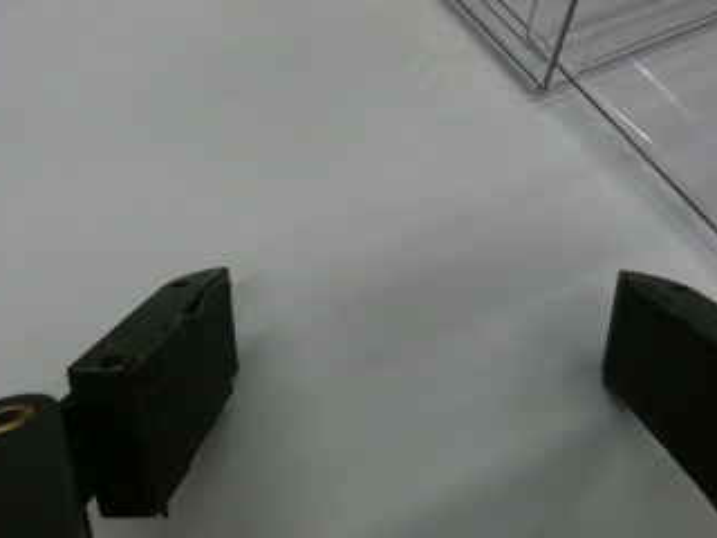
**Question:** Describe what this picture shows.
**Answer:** Two black gripper fingers are held open above a plain, pale surface, with part of a clear plastic object in the upper right corner.

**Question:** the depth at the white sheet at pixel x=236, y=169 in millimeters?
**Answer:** roughly 132 mm

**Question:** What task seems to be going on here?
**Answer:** The gripper is open with nothing between its fingers, so it may be about to pick something up, but the exact task isn't clear.

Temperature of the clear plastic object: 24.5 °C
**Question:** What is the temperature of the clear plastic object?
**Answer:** The clear plastic object is at 24.5 °C.

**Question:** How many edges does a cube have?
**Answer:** Twelve edges

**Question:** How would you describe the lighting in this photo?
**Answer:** The lighting is soft and rather dim, with faint shadows on the surface.

